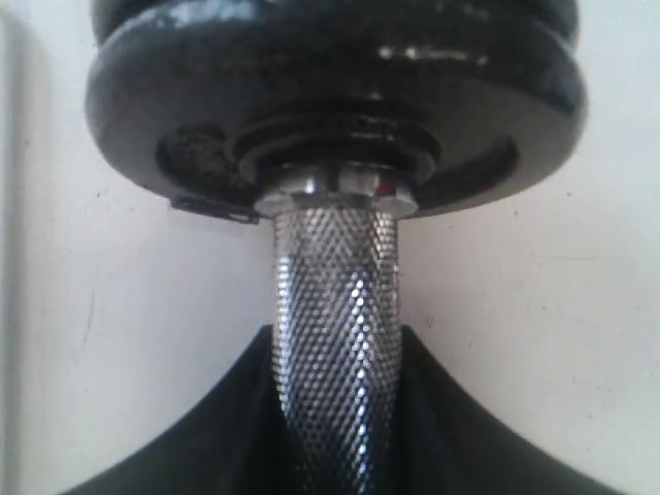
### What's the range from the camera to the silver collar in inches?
3.2

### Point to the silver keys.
Silver keys not found.

